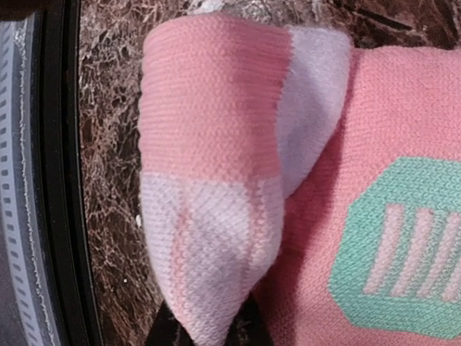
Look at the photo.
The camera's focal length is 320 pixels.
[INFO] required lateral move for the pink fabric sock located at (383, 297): Right
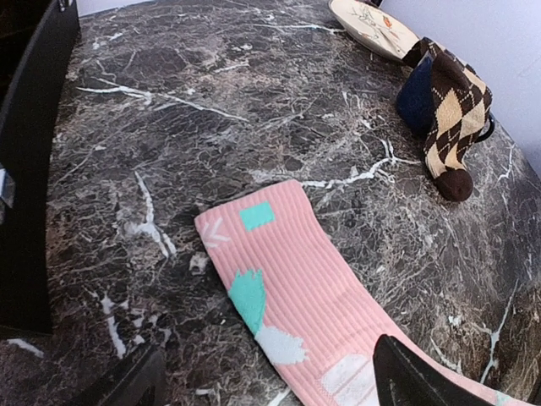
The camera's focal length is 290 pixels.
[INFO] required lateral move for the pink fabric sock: Right
